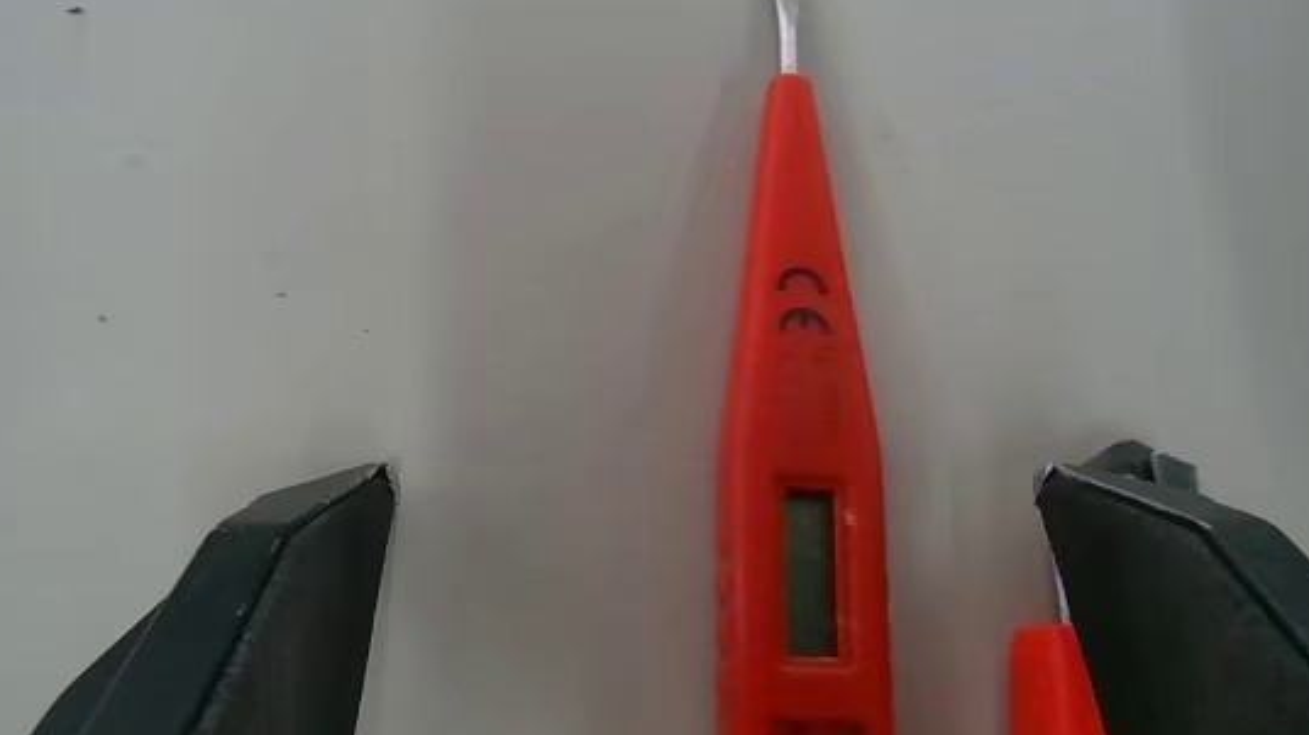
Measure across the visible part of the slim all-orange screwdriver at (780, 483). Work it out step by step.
True size ≈ 1.7 cm
Endpoints: (721, 483), (880, 483)
Size in the image = 880 - 721 = 159 px
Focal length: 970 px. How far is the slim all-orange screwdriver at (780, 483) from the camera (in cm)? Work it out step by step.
Depth = focal length × true size / size in the image = 970 × 1.7 / 159 = 10.4 cm
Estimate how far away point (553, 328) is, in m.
0.105
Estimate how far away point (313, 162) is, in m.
0.106
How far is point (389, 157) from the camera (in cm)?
10.7
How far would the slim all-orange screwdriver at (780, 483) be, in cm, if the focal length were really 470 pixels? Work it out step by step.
Depth = focal length × true size / size in the image = 470 × 1.7 / 159 = 5.0 cm
